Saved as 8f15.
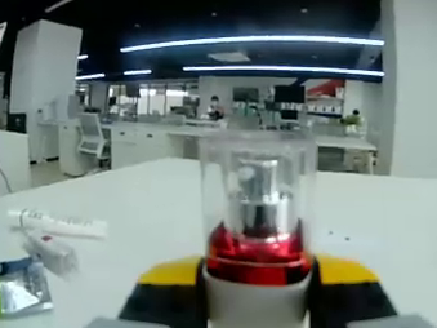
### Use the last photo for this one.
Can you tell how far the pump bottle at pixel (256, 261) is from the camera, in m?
0.08

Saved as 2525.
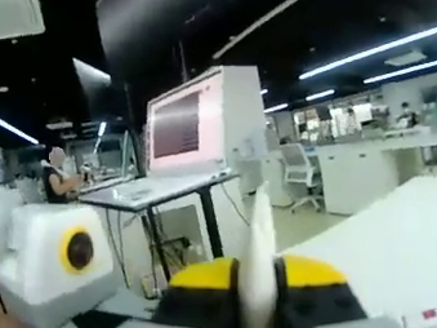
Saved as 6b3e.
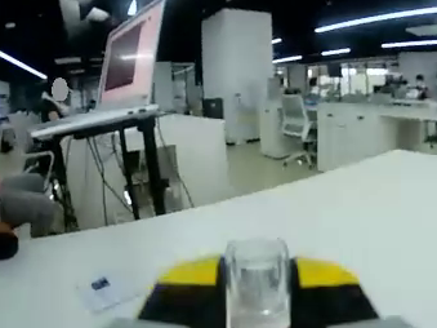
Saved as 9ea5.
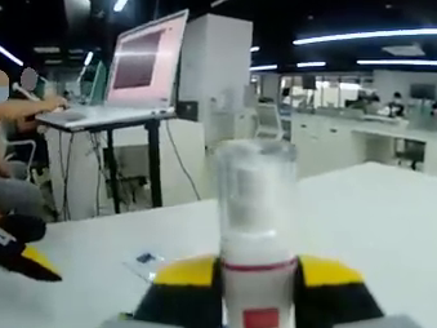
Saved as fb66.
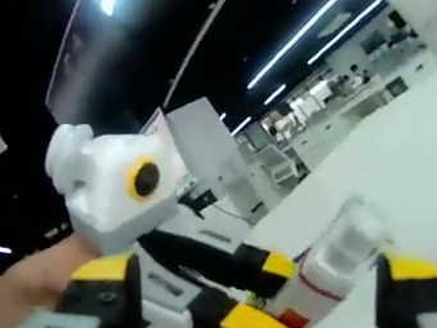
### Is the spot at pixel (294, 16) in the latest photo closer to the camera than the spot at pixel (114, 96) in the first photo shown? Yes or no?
yes

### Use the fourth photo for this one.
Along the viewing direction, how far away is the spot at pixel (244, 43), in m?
4.46

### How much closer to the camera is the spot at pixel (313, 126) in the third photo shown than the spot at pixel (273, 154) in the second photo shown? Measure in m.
0.64

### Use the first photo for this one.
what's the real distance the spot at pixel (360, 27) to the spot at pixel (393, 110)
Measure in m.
2.24

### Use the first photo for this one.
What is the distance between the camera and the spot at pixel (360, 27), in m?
3.49

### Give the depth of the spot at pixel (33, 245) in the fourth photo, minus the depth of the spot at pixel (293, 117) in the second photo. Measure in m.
-4.49

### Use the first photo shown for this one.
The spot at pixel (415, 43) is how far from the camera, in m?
1.85

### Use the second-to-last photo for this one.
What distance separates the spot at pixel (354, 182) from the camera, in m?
0.69

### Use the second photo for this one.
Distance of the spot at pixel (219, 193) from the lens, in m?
2.02

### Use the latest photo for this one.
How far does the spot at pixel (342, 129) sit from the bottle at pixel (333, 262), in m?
2.65

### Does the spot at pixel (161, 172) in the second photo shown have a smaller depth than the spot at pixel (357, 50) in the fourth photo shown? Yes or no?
yes

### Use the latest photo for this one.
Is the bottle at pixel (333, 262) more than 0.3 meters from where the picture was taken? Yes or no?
no

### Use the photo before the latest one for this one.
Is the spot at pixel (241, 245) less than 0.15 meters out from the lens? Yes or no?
yes

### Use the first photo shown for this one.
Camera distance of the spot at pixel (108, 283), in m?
0.27

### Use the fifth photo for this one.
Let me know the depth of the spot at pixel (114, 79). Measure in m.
0.75

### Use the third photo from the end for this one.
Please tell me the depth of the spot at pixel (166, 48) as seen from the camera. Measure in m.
4.75

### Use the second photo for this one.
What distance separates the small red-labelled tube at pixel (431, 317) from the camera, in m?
0.18

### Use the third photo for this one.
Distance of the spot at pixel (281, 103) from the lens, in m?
3.33

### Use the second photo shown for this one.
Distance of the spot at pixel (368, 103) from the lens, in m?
4.25

